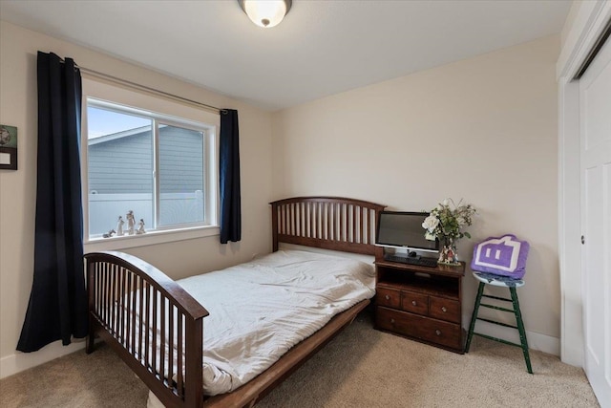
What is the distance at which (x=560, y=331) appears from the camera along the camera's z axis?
1977mm

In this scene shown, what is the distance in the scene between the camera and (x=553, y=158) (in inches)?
79.9

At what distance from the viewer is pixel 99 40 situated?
6.64ft

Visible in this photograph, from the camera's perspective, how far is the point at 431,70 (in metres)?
2.52

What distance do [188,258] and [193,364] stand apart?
1.96m

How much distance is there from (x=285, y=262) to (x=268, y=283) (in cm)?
62

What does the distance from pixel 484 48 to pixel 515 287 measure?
1932 millimetres

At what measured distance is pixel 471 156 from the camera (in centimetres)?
235

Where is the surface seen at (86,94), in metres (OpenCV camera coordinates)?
(-1.79, -0.90, 2.12)

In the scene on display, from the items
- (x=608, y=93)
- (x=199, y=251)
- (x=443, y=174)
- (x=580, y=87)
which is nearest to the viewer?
(x=608, y=93)

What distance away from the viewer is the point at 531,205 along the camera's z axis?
2115 millimetres

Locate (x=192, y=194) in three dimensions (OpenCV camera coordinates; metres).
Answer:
(-1.32, -0.11, 3.03)

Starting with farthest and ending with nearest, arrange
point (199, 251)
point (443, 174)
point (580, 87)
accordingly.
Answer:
1. point (199, 251)
2. point (443, 174)
3. point (580, 87)

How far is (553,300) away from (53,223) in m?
3.87

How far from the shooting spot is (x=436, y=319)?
84.3 inches

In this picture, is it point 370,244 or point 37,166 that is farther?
point 370,244

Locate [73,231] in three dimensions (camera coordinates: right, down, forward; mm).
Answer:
(-1769, 211, 1988)

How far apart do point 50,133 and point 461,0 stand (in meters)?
2.97

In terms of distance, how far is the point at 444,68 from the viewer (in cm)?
246

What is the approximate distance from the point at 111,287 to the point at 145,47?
6.16ft

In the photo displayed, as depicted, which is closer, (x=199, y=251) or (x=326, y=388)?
(x=326, y=388)

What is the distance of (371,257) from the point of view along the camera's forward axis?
2879mm

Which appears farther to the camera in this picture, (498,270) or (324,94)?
(324,94)
